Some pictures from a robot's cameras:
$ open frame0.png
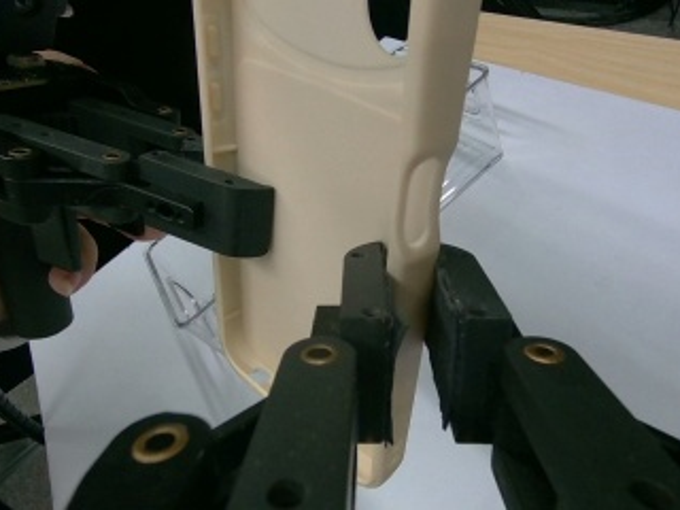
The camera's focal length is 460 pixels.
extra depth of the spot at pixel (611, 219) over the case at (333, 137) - 18 cm
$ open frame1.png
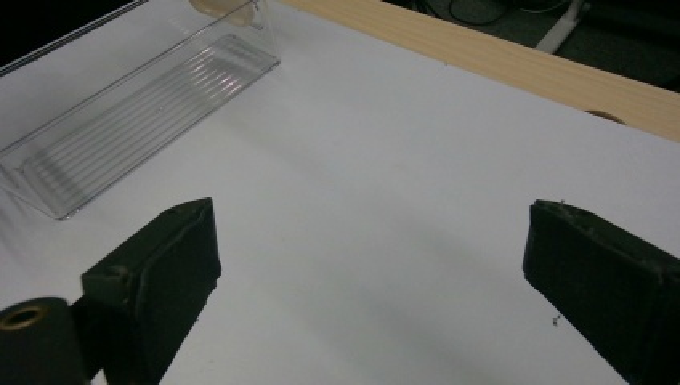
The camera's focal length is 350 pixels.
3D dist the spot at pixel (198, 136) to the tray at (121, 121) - 9 cm
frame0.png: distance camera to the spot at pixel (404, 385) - 10 cm
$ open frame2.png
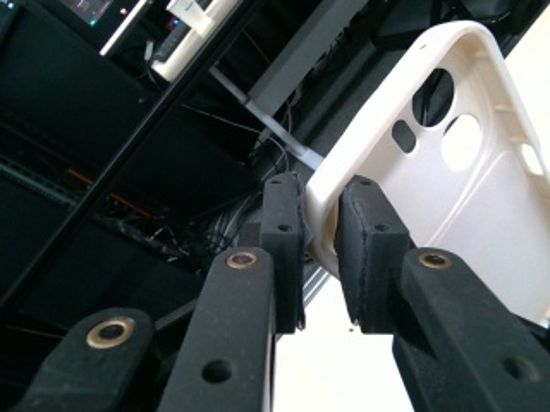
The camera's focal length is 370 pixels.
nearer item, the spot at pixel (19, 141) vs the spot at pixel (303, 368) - the spot at pixel (303, 368)
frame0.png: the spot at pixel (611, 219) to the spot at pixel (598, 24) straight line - 141 cm
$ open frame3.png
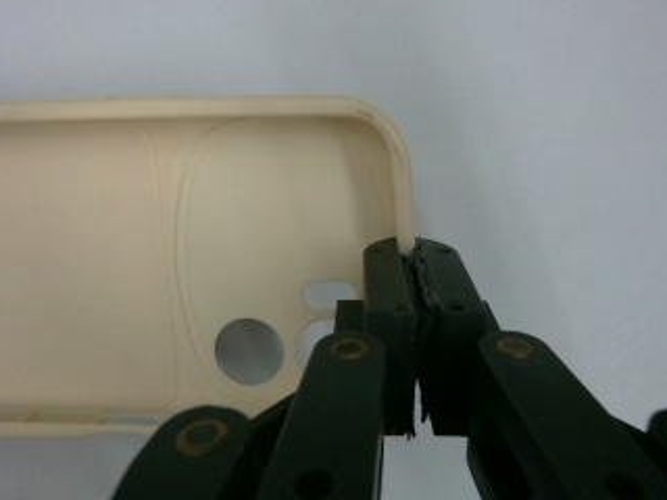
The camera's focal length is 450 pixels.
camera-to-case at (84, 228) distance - 12 cm
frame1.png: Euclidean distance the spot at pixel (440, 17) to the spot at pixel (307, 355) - 158 cm
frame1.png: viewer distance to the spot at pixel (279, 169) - 29 cm
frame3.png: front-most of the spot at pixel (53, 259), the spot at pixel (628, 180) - the spot at pixel (53, 259)
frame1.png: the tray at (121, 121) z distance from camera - 34 cm
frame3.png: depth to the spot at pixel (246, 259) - 12 cm
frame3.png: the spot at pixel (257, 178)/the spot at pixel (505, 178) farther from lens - the spot at pixel (505, 178)
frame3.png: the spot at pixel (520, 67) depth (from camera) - 18 cm
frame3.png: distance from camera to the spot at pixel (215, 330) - 12 cm
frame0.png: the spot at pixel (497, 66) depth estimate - 41 cm
